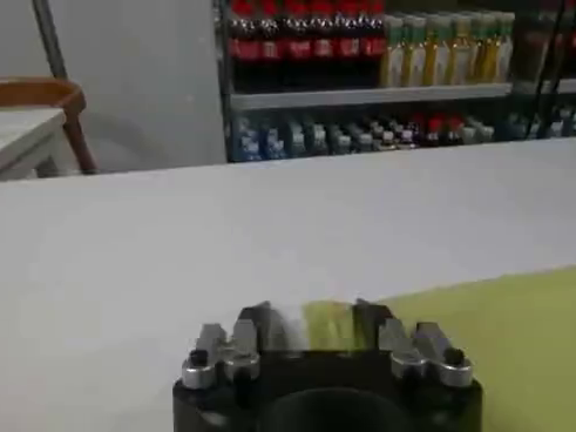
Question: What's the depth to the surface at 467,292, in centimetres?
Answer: 24 centimetres.

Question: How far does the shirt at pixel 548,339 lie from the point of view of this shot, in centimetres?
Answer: 20 centimetres.

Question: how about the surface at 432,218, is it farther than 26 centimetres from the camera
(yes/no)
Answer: Yes.

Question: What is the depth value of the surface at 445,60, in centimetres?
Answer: 117 centimetres.

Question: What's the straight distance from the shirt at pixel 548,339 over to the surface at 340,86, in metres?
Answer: 1.05 metres.

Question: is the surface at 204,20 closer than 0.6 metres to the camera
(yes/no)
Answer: No.

